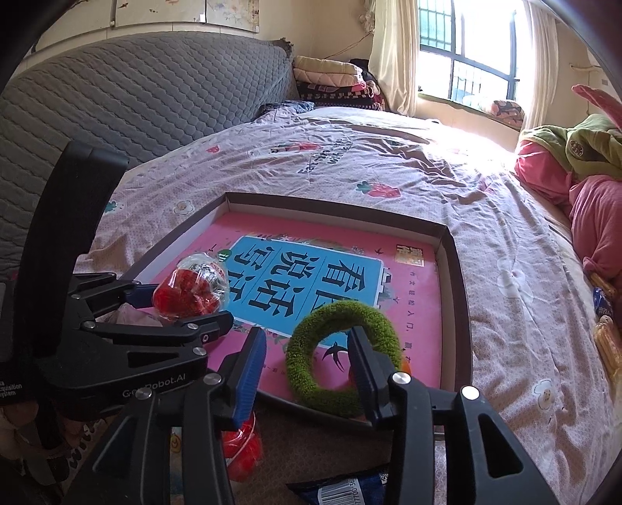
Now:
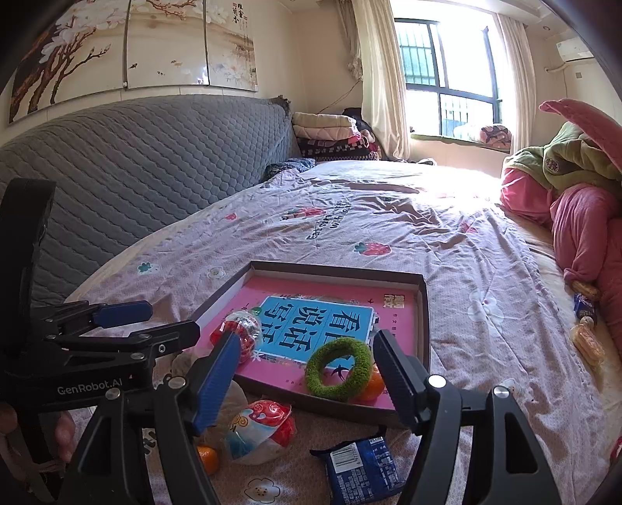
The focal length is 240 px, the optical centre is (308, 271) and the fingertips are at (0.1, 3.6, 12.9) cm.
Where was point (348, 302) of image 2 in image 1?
[349, 250]
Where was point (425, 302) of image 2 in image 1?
[454, 260]
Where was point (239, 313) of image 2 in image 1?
[198, 257]
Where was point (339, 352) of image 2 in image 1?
[338, 325]
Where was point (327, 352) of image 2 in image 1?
[321, 324]
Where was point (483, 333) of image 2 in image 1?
[518, 314]
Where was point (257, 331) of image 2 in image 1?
[224, 286]
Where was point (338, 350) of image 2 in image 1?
[337, 322]
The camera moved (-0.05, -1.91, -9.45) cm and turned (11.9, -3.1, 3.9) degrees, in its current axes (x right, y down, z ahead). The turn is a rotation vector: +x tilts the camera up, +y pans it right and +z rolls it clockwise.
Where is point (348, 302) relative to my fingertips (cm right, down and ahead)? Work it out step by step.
In image 1: (349, 250)
Lens distortion: small
Without the rotation = (349, 250) rotated by (-11.9, 3.1, -3.9) degrees = (363, 297)
Shift in x = 363 - 348 = 15 px
Pixels from centre = 363 - 308 = 55 px
Depth = (focal length * move right - pixels from centre * move ahead) / shift = (240 * (-0.05) - 55 * (-9.45)) / 15 = (-12 - (-519.75)) / 15 = 507.75 / 15 = 33.9 cm
Right of the camera: about 5.8 cm
Down from the camera: about 4.4 cm
Offset = (right, down, depth) - fingertips = (5.8, 4.4, 33.9) - (0.1, 3.6, 12.9) = (5.7, 0.8, 21.0) cm
Between the fingers? no
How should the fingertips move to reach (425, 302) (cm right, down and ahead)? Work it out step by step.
In image 1: (454, 260)
Lens distortion: too large to triangulate
Depth by eye: about 28.5 cm
Right of the camera: about 15.4 cm
Down from the camera: about 4.0 cm
Offset = (right, down, depth) - fingertips = (15.4, 4.0, 28.5) - (0.1, 3.6, 12.9) = (15.3, 0.4, 15.6) cm
Between the fingers? no
